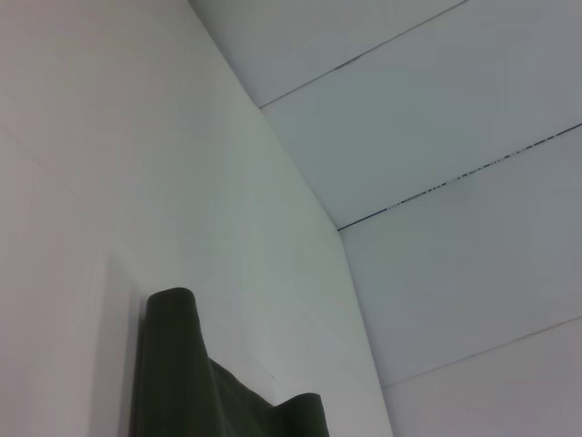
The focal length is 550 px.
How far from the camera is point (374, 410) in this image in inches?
34.43

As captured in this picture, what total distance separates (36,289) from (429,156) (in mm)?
933

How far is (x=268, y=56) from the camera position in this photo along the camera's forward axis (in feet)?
3.010

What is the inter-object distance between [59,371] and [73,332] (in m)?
0.026

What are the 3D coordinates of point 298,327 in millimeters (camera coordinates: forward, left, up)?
(684, -17, -130)

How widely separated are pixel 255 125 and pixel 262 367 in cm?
48.8

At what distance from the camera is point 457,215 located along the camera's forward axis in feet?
3.659

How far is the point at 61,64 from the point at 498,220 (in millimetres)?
876

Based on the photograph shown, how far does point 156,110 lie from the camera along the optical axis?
0.544 meters

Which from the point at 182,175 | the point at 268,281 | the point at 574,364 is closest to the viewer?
the point at 182,175

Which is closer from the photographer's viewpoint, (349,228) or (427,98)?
(427,98)

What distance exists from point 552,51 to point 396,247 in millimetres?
456

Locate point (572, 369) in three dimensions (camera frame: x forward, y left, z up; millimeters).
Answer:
(861, -443, -226)

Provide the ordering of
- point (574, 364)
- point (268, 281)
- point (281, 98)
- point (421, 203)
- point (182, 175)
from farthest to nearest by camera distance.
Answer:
point (421, 203) > point (281, 98) > point (574, 364) > point (268, 281) > point (182, 175)

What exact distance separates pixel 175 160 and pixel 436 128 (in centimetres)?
66.5

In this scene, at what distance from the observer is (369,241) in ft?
3.922

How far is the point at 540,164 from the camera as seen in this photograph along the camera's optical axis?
1.081 m

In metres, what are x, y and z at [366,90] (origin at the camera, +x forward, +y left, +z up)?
(0.984, -0.144, 0.233)

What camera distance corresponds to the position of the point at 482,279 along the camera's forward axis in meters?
1.017

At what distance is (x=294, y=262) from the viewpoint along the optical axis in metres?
0.787

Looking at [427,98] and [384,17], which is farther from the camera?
[427,98]

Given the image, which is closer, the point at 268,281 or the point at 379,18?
the point at 268,281

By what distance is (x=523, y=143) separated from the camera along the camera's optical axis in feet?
3.624
